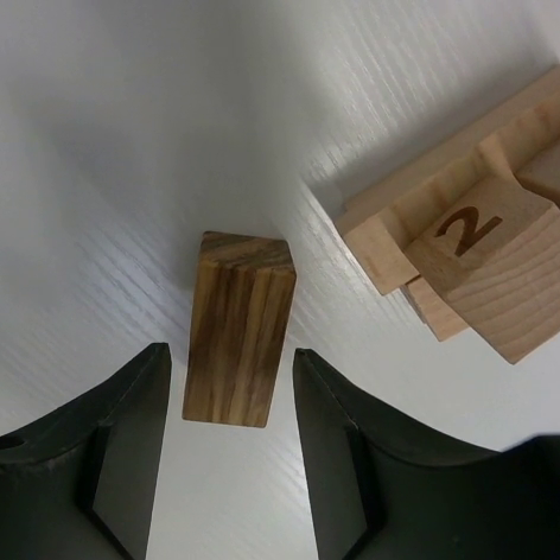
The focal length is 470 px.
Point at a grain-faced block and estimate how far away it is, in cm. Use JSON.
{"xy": [245, 275], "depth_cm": 13.7}
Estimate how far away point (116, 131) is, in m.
0.145
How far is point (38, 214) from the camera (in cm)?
15.7
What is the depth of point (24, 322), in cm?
17.6
